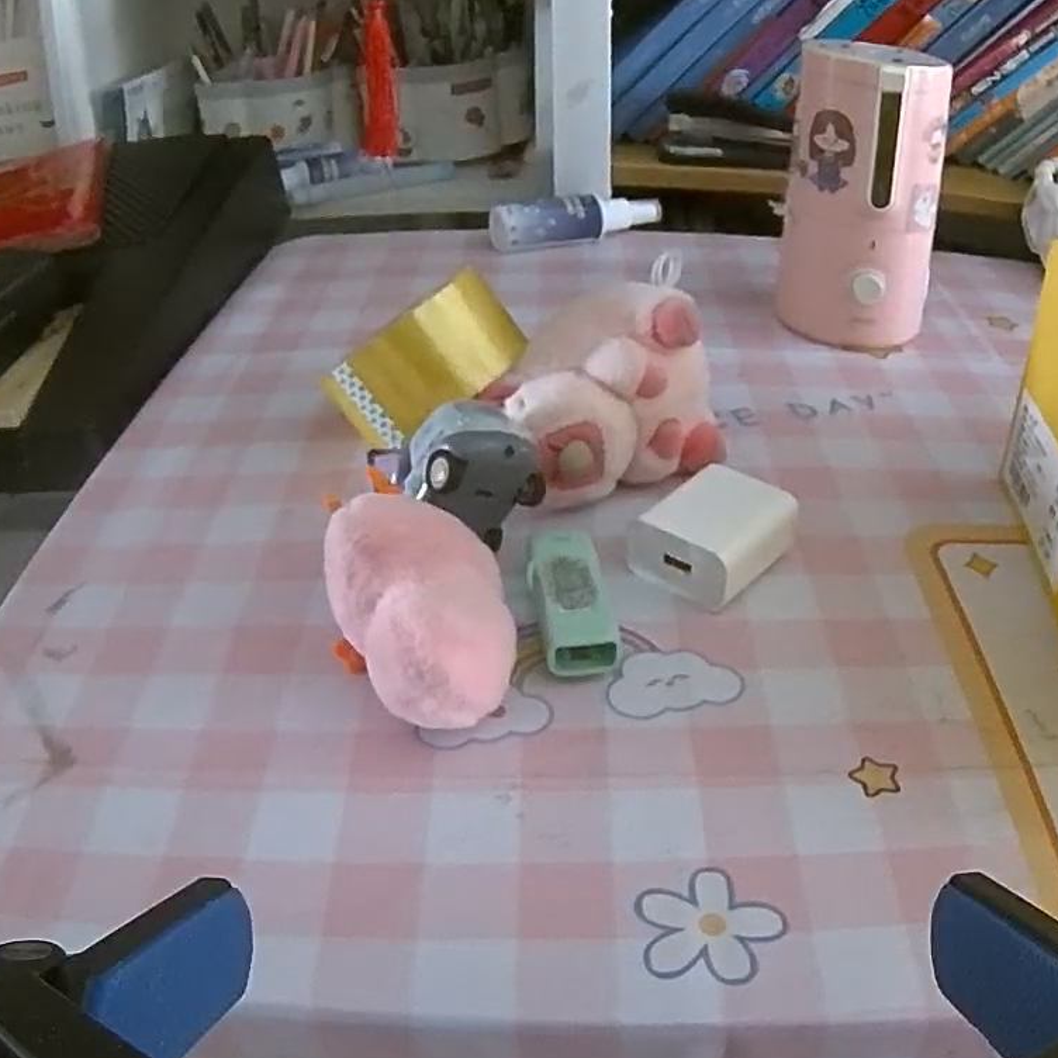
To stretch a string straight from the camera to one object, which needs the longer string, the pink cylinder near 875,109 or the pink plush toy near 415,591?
the pink cylinder
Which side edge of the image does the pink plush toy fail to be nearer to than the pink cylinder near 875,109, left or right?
right
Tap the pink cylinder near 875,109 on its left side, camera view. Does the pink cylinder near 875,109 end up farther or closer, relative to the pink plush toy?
farther
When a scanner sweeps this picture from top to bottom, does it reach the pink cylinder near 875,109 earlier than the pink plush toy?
yes
